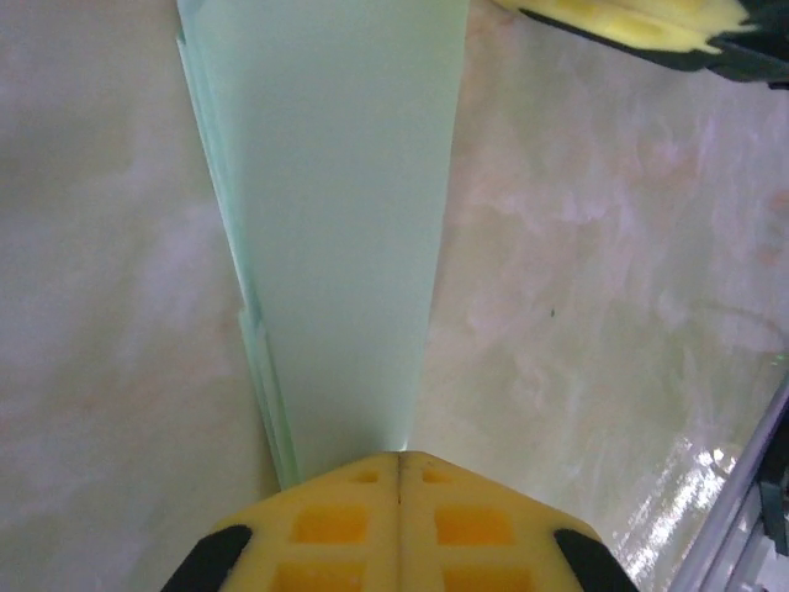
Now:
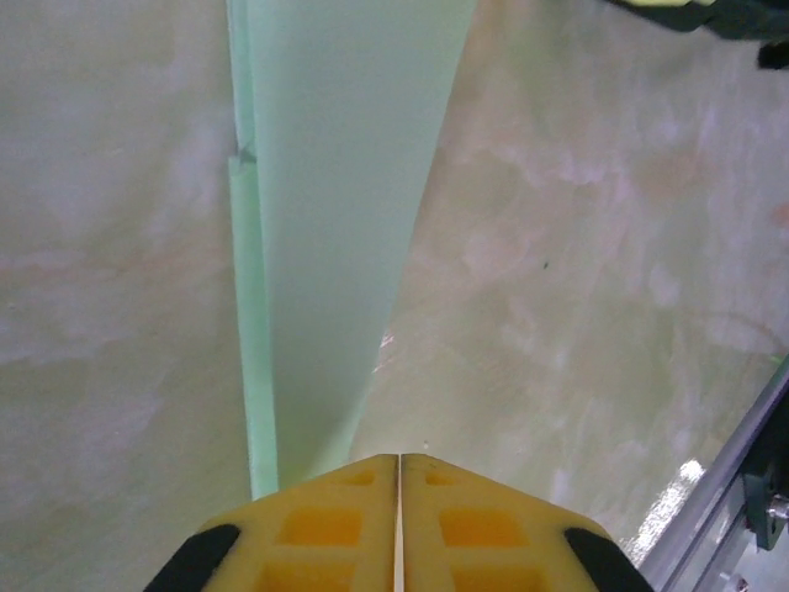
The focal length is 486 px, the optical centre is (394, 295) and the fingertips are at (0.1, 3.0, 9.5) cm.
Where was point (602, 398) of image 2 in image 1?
[616, 437]
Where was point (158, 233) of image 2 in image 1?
[129, 357]
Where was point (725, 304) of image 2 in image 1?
[733, 317]
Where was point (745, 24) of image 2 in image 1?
[755, 71]
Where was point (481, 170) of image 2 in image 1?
[481, 226]
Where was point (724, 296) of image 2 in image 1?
[732, 314]
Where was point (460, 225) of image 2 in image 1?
[462, 286]
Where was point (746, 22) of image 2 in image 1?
[756, 70]
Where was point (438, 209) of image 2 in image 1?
[439, 274]
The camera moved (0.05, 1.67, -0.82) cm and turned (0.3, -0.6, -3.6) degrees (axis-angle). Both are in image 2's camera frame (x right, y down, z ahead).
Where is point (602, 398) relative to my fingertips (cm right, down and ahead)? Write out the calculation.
Same point in image 1: (616, 437)
Lens distortion: small
With the camera's turn undone = (616, 437) rotated by (-0.3, 0.6, 3.6) degrees = (613, 454)
Parallax in y = 454 - 398 = 56 px
Pixels from centre = 454 - 295 = 159 px
Depth = (focal length × move down - pixels from centre × move ahead) / parallax = (486 × 1.67 - 159 × (-0.82)) / 56 = (811.62 - (-130.38)) / 56 = 942 / 56 = 16.8 cm
Right of the camera = (x - centre x) × depth / focal length = (602 - 394) × 16.8 / 486 = 7.2 cm
Down from the camera = (y - centre y) × depth / focal length = (398 - 295) × 16.8 / 486 = 3.6 cm
From the fingertips = (right, down, depth) - fingertips = (7.2, 3.6, 16.8) - (0.1, 3.0, 9.5) = (7.1, 0.6, 7.3) cm
Between the fingers? no
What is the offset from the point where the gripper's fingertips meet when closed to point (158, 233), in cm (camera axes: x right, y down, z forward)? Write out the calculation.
Same point in image 1: (129, 357)
Lens distortion: small
With the camera's turn undone = (129, 357) rotated by (-0.3, 0.6, 3.6) degrees = (132, 343)
Parallax in y = 343 - 233 = 110 px
Pixels from centre = 343 - 295 = 48 px
Depth = (focal length × move down - pixels from centre × move ahead) / parallax = (486 × 1.67 - 48 × (-0.82)) / 110 = (811.62 - (-39.36)) / 110 = 850.98 / 110 = 7.7 cm
Right of the camera = (x - centre x) × depth / focal length = (158 - 394) × 7.7 / 486 = -3.7 cm
Down from the camera = (y - centre y) × depth / focal length = (233 - 295) × 7.7 / 486 = -1.0 cm
From the fingertips = (right, down, depth) - fingertips = (-3.7, -1.0, 7.7) - (0.1, 3.0, 9.5) = (-3.8, -4.0, -1.8) cm
Between the fingers? no
